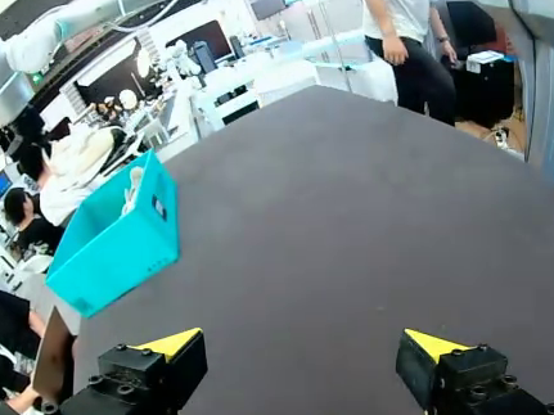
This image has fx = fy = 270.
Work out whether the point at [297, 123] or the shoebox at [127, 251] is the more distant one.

the point at [297, 123]

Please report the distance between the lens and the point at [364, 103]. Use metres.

around 0.739 m

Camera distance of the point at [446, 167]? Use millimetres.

around 413 mm

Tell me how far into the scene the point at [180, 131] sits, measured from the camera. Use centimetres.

around 260.0 cm

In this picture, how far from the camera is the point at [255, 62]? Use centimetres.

around 193.0 cm

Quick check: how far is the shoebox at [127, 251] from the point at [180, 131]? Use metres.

around 2.421 m

